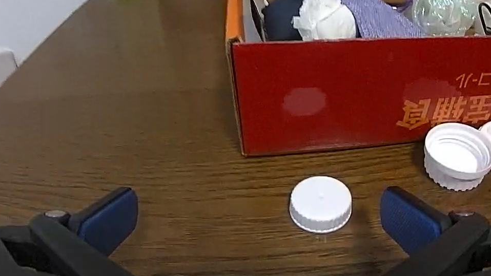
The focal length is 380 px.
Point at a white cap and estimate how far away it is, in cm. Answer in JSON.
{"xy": [321, 200], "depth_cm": 17.5}
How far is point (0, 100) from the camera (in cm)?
29.4
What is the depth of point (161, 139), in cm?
23.9
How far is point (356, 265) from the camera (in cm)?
15.4
